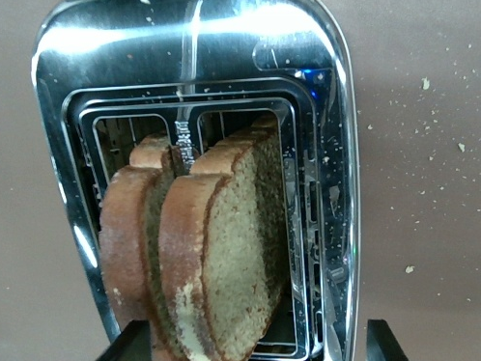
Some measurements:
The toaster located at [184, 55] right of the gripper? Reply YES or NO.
NO
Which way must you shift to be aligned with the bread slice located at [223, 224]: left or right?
left
